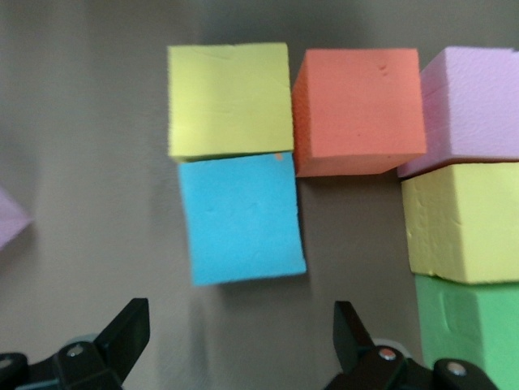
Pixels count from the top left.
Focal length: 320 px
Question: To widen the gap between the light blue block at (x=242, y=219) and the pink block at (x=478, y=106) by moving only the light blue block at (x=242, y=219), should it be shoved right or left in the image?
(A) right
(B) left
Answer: B

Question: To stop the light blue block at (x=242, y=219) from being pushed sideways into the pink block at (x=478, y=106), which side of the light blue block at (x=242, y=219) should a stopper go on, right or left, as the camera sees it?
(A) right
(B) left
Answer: A

